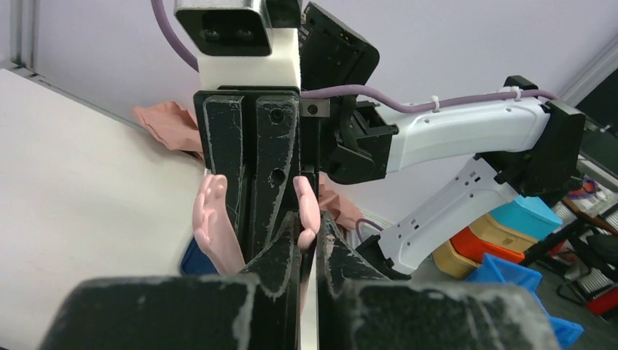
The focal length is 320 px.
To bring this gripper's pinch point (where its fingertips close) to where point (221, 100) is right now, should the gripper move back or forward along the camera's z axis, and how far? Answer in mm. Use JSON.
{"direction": "forward", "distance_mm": 20}

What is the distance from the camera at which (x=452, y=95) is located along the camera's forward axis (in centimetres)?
66.6

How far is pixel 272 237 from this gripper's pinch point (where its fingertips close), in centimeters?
3.2

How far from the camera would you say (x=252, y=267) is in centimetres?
8.1

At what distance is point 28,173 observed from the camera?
1.491ft

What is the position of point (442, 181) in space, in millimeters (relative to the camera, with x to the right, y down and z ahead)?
(325, 15, 793)

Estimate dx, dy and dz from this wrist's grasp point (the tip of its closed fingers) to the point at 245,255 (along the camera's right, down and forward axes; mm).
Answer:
(-34, 23, 16)

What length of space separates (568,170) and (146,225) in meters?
0.58

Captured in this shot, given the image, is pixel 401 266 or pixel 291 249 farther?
pixel 401 266

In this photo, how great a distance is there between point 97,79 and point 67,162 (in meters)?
0.28

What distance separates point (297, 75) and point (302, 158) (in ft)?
0.17

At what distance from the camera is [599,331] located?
2725 millimetres

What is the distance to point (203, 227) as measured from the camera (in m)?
0.11

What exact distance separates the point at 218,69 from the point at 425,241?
1.234 ft

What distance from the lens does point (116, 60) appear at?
662mm

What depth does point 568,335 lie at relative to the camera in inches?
26.86

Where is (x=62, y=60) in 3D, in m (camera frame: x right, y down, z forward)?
(-0.538, -0.247, 0.665)

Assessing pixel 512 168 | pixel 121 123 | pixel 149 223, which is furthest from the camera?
pixel 121 123

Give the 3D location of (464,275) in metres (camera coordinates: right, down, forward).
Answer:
(0.377, 0.249, 0.784)

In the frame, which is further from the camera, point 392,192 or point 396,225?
point 392,192

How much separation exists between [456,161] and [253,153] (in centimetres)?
69.5

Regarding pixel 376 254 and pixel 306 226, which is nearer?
pixel 306 226

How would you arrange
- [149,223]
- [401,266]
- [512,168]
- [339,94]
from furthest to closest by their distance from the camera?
[149,223] > [401,266] > [512,168] > [339,94]

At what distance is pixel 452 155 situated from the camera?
0.34 m

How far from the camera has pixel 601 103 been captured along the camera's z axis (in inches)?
29.36

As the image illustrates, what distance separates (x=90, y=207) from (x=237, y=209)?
0.42 meters

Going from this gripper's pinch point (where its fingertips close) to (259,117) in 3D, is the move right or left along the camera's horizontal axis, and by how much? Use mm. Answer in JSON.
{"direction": "left", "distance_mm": 28}
